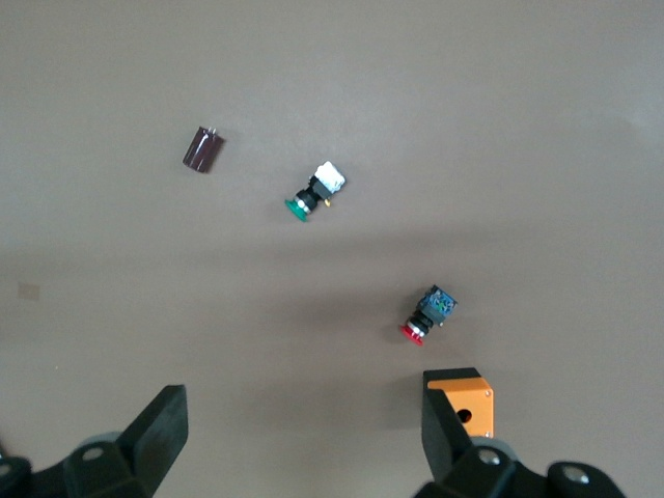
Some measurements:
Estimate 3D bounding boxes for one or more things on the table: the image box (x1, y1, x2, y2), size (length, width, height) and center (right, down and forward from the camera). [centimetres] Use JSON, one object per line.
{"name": "dark brown cylindrical capacitor", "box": [183, 128, 225, 173], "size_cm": [5.2, 3.1, 2.4], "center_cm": [-16.1, -12.5, 50.8]}

